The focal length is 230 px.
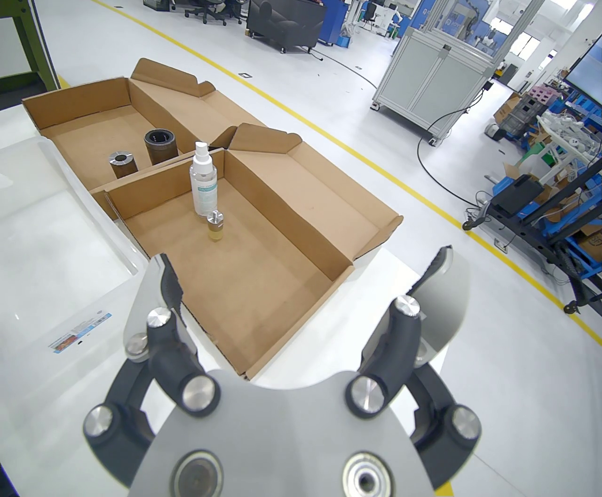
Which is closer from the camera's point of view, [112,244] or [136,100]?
[112,244]

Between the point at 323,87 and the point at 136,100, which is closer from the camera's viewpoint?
the point at 136,100

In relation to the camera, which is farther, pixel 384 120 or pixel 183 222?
pixel 384 120

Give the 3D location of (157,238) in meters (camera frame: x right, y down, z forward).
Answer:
(-0.224, -0.003, 0.366)

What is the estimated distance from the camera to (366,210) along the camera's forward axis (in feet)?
1.766

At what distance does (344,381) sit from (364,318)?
0.356m

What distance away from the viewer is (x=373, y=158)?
1.994m

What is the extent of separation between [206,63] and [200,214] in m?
2.667

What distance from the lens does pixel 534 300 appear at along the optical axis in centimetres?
149.0

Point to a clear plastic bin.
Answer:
(57, 226)

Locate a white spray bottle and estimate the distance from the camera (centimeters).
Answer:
(203,179), 34.2 centimeters

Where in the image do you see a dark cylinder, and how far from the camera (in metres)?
(161, 145), 0.390 metres

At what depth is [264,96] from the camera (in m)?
2.116

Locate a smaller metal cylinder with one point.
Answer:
(122, 164)

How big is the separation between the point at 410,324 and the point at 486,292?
1824 mm

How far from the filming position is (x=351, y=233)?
42.8cm

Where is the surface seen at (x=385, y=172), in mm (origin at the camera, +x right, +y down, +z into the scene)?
(782, -578, 1904)

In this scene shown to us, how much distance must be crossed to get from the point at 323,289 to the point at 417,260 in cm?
124.8

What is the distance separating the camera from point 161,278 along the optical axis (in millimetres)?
98

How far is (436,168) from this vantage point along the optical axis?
224.2 centimetres

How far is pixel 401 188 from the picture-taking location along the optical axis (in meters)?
1.826
